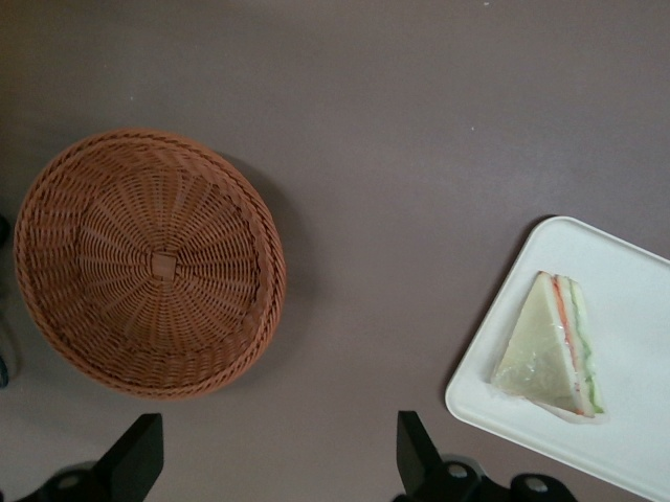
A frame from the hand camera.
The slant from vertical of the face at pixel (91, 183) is 30°.
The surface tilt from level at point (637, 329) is 0°.
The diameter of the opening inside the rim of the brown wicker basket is 271 millimetres.
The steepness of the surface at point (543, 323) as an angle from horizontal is 74°.
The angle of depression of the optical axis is 79°.
